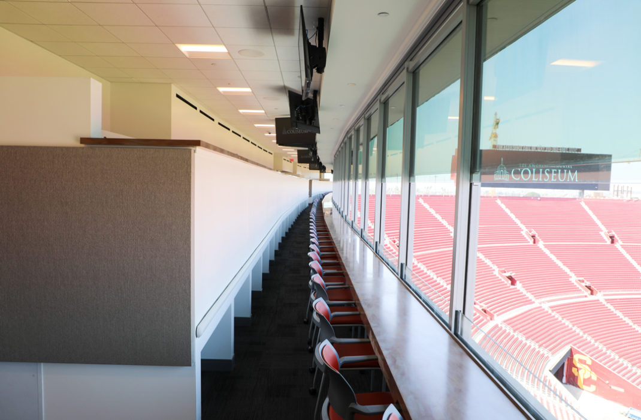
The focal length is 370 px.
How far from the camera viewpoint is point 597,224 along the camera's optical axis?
1924 mm

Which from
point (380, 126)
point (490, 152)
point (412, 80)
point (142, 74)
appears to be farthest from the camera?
point (142, 74)

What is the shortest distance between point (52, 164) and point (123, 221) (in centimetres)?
47

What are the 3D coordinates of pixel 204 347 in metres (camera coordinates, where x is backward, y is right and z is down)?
(-3.02, -0.94, 1.12)

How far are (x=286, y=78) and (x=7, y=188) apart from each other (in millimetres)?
4729

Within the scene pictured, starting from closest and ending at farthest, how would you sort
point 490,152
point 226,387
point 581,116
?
1. point 581,116
2. point 490,152
3. point 226,387

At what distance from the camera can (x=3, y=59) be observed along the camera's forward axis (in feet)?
14.4

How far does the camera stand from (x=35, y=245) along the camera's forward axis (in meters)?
2.00

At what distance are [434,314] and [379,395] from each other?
77 centimetres

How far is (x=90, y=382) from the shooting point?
6.72 ft

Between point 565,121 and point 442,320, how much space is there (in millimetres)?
1413

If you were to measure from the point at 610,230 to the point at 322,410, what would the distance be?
1.53 meters

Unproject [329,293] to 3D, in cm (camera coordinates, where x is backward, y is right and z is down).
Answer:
(-382, 9, 85)

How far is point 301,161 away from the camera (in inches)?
496

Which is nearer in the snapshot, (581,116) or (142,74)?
(581,116)

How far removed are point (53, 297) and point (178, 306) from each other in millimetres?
690

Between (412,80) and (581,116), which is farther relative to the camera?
(412,80)

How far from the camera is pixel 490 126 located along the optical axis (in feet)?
6.54

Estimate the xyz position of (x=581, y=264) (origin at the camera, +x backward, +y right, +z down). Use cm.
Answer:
(-302, 212, 44)

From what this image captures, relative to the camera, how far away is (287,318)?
164 inches

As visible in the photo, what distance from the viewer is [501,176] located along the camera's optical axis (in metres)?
1.83

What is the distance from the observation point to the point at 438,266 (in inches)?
245

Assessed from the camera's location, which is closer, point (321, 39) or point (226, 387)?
point (226, 387)
